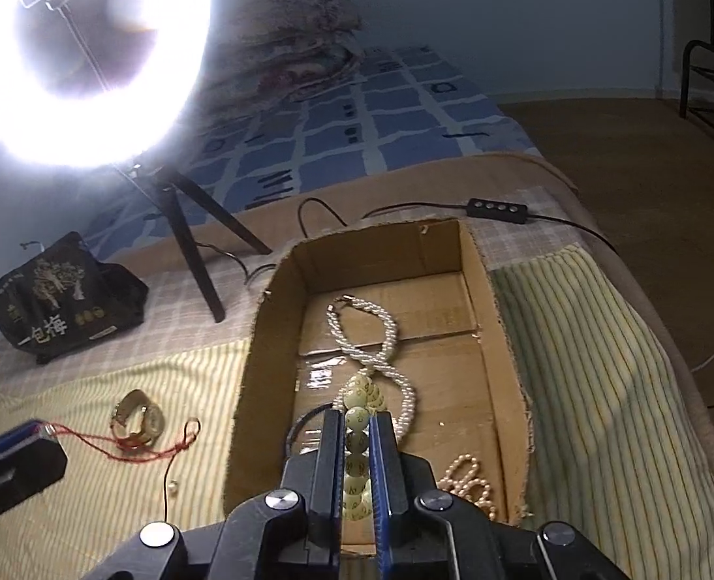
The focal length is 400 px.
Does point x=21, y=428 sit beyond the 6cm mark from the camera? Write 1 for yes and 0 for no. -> 1
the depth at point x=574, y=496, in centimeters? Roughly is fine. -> 21cm
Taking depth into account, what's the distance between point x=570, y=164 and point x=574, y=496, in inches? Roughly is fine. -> 46in
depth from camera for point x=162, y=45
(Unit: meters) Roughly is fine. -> 0.27m
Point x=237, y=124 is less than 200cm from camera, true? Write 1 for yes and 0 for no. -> 1
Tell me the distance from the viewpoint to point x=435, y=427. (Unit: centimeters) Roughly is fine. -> 27cm
